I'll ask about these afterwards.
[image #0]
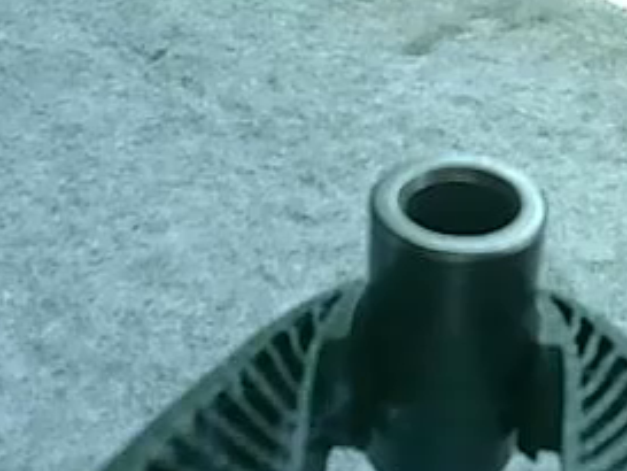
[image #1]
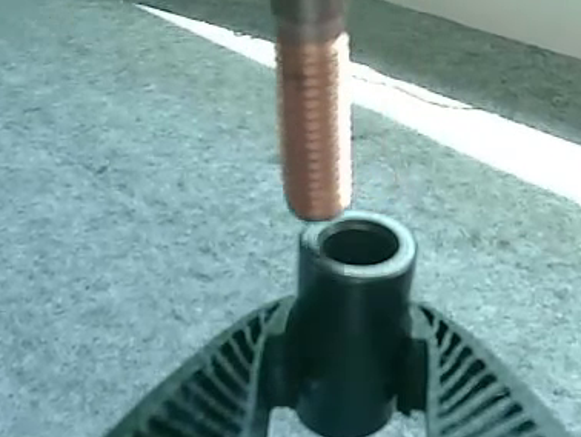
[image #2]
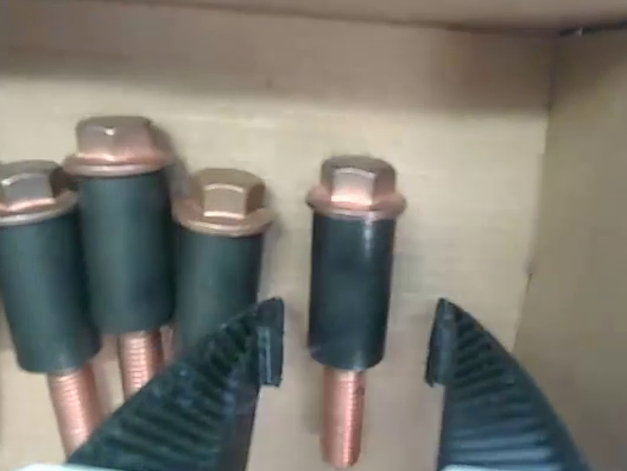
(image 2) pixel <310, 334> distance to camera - 0.121m.
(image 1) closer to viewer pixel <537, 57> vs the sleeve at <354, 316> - The sleeve at <354, 316>.
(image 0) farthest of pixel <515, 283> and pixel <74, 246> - Pixel <74, 246>.
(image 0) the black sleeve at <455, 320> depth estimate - 0.111m.
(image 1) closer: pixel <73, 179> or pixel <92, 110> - Pixel <73, 179>.
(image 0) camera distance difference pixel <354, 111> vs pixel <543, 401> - 0.239m.
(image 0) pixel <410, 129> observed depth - 0.346m.
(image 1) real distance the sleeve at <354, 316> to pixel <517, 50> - 0.433m.
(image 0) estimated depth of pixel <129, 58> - 0.393m.
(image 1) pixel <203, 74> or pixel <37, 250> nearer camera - Pixel <37, 250>.
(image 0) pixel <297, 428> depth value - 0.105m.
